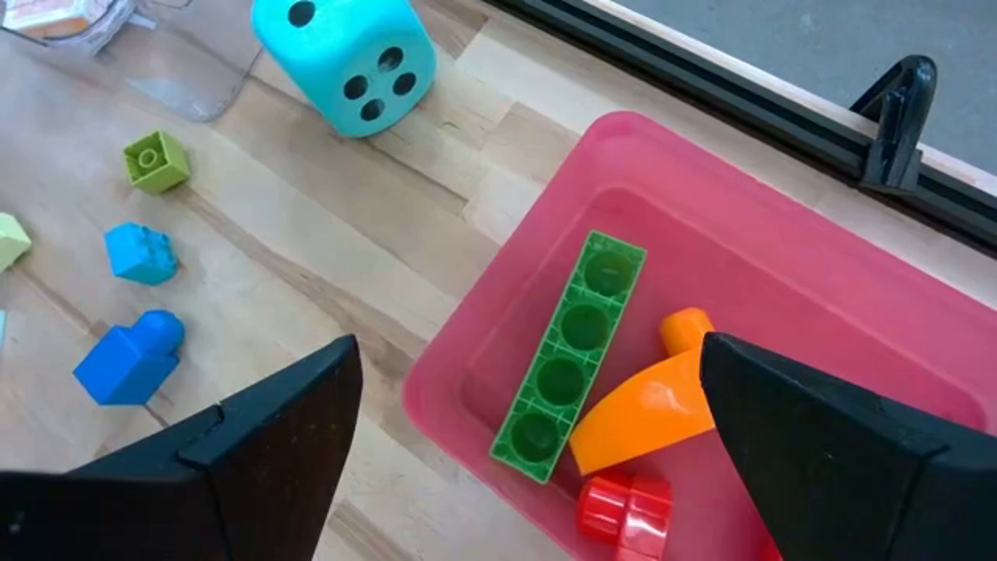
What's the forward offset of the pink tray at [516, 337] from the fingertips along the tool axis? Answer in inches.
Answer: 6.9 in
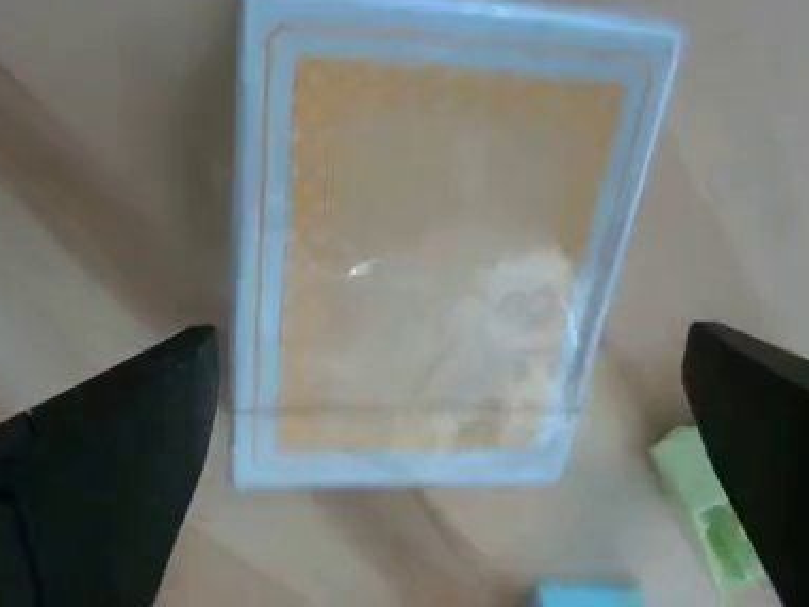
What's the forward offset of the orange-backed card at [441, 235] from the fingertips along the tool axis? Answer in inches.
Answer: 0.6 in
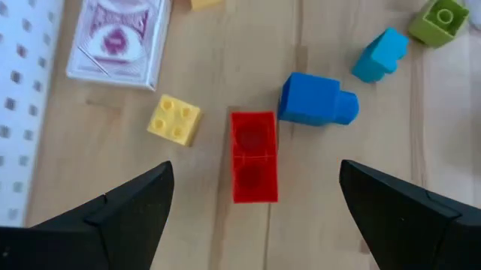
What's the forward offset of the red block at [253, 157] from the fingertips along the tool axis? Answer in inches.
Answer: 2.3 in
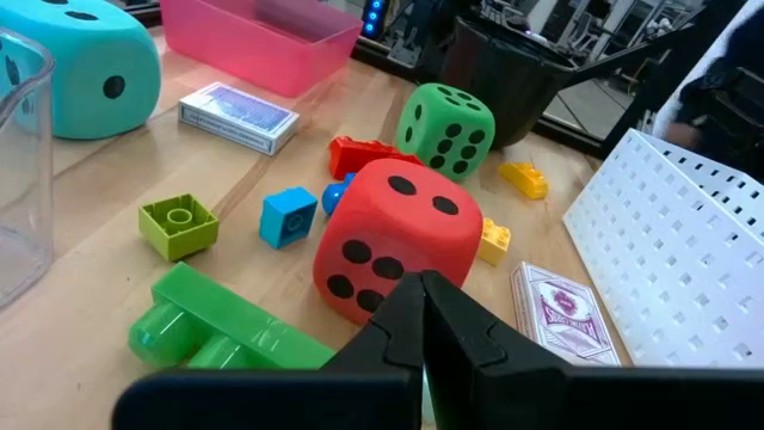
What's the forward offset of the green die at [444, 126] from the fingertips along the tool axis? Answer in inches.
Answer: 11.6 in
